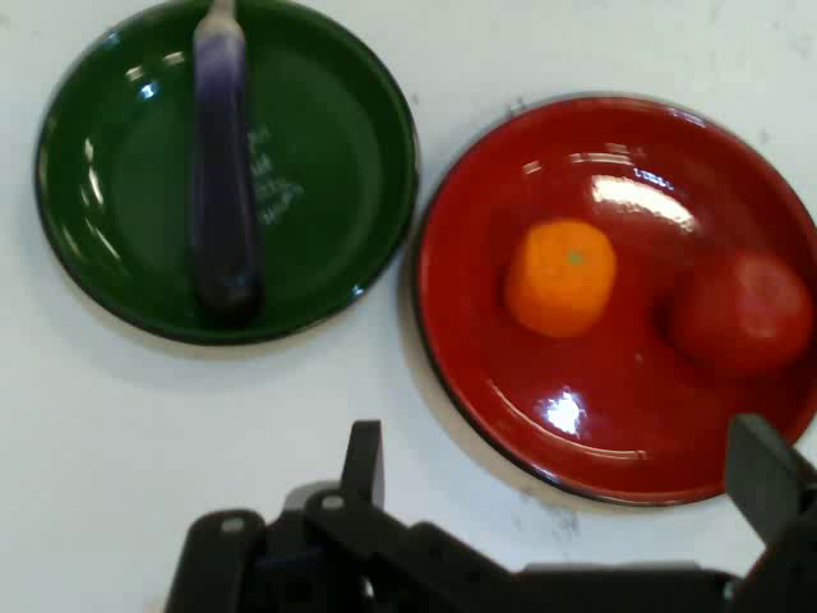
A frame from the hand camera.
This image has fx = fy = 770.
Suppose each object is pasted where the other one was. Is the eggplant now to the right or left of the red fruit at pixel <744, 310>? Right.
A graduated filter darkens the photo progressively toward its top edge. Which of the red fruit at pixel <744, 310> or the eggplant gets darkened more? The eggplant.
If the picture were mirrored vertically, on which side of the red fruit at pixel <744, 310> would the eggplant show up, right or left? Left.
